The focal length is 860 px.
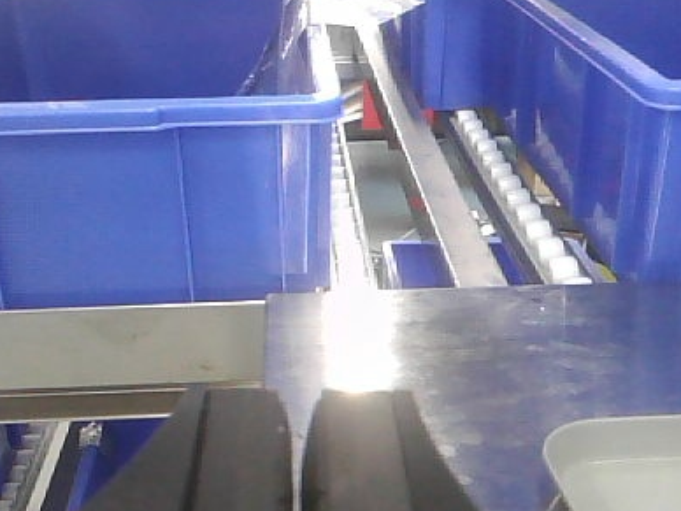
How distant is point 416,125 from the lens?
36.54 inches

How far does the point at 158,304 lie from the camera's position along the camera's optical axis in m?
0.607

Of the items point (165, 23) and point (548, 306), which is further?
point (165, 23)

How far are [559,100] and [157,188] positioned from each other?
14.99 inches

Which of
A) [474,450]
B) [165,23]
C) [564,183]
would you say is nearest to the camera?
[474,450]

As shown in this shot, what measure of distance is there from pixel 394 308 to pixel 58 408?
26.4 cm

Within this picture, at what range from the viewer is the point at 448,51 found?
1.011 m

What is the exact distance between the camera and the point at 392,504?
0.298 ft

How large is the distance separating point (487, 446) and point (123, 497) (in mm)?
349

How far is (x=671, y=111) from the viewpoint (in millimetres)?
573

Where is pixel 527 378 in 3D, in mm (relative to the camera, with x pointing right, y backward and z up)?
(100, -479, -66)

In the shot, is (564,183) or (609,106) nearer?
(609,106)

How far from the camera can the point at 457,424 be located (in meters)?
0.438

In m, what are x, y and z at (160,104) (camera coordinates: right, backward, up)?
(-0.115, -0.546, 0.096)

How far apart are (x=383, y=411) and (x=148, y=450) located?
0.030m

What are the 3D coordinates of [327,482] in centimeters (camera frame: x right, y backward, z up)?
(-0.1, -9.4, -2.5)

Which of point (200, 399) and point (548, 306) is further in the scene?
point (548, 306)

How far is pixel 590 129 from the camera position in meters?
0.696

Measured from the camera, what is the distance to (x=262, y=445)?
0.103 meters

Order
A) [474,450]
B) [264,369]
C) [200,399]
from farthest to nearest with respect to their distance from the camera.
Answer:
[264,369]
[474,450]
[200,399]

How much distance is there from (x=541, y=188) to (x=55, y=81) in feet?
1.767

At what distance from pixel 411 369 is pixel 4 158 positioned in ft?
0.959

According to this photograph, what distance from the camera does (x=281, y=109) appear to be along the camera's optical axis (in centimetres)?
55.0
